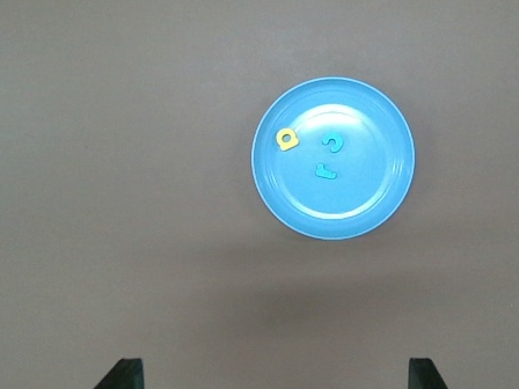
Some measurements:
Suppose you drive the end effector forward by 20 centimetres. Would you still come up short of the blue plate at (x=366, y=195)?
yes
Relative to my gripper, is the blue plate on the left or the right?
right
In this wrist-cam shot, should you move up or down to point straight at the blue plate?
up
